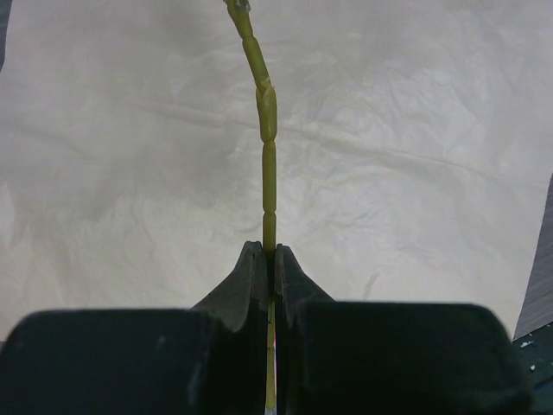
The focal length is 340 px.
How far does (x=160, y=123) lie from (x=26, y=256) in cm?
17.7

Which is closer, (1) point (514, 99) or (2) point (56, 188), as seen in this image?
(2) point (56, 188)

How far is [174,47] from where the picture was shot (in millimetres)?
319

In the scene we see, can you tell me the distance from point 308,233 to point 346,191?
0.184 feet

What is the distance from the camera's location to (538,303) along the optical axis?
366 mm

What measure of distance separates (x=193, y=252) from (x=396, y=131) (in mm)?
234

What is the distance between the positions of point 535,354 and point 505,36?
0.340 metres

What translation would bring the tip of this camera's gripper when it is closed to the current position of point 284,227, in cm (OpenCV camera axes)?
(1.1, 0.0, 18.8)

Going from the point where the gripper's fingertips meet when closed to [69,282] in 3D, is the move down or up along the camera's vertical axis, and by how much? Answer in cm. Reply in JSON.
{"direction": "down", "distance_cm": 5.2}

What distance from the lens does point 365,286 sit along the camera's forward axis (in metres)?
0.348

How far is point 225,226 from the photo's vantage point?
1.090ft

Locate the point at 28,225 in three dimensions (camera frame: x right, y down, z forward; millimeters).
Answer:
(-232, 15, 313)

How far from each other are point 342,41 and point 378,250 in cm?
21.1

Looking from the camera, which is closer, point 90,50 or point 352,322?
point 352,322

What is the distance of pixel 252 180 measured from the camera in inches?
13.05

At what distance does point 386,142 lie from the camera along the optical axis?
33.9 centimetres

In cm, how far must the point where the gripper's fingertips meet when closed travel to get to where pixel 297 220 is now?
19.0

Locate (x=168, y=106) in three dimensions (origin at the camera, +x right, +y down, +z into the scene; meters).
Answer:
(-0.104, -0.098, 0.323)

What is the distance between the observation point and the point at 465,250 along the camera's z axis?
353mm

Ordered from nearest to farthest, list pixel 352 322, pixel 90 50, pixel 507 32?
1. pixel 352 322
2. pixel 90 50
3. pixel 507 32

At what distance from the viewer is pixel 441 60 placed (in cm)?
33.6

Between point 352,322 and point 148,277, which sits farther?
point 148,277

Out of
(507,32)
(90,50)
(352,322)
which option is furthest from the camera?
(507,32)

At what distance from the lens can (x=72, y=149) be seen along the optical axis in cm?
31.7

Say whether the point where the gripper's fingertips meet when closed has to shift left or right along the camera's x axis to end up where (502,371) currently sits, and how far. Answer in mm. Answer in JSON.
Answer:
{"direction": "right", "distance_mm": 24}

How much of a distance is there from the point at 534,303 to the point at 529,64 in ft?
0.825

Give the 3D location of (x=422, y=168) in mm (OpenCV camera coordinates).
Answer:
(148, -42, 344)
